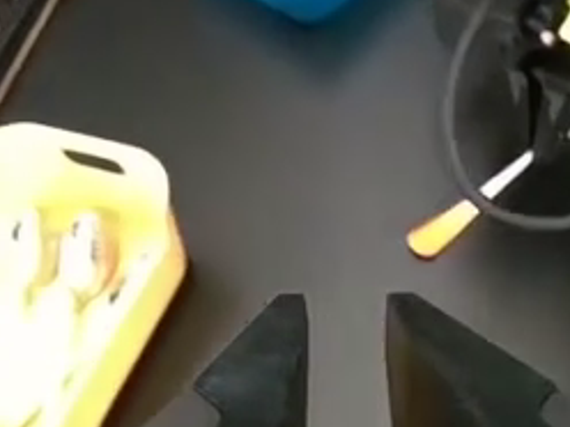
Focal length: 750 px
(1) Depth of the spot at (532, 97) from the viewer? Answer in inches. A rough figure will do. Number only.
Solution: 16
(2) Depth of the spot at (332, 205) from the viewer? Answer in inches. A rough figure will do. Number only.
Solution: 18
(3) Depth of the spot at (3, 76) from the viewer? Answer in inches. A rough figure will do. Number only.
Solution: 23
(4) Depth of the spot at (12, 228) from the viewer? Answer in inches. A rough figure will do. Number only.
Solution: 18
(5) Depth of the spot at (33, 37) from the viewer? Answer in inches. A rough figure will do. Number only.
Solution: 24
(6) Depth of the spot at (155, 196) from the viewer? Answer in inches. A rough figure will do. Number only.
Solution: 16
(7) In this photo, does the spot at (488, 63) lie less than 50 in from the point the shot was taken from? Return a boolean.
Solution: true
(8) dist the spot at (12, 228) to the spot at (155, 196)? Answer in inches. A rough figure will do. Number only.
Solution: 5
